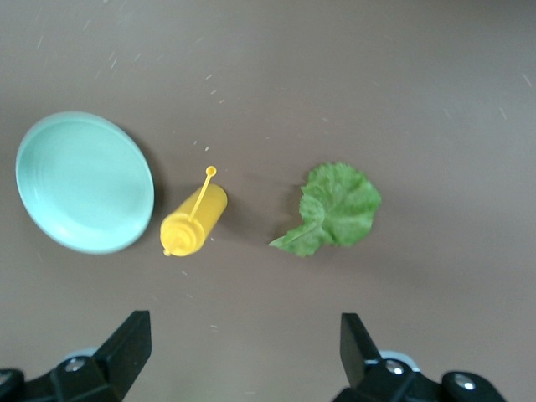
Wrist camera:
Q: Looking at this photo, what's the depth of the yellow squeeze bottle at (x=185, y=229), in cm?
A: Roughly 33.1 cm
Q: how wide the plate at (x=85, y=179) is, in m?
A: Roughly 0.196 m
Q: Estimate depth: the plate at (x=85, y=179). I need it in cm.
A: Roughly 47.3 cm
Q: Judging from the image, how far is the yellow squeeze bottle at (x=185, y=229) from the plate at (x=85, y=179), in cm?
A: Roughly 24.2 cm
